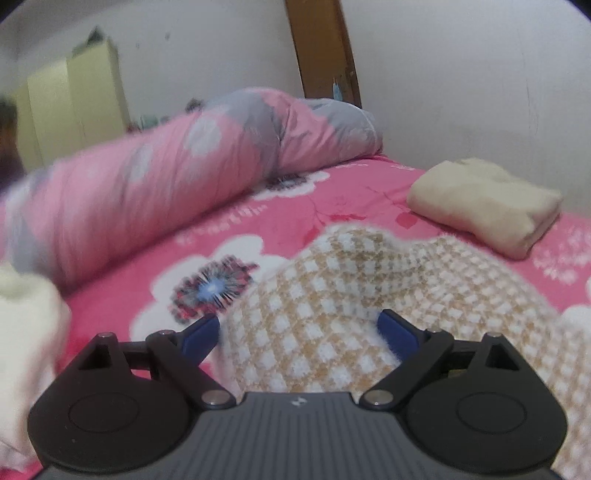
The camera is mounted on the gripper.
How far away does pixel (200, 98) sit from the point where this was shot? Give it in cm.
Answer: 222.0
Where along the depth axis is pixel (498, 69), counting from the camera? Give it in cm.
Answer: 78.2
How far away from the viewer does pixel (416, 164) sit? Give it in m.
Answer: 1.620
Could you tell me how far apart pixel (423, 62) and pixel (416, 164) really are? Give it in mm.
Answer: 677
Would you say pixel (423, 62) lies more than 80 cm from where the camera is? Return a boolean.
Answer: True
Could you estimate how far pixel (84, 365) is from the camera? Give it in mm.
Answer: 63
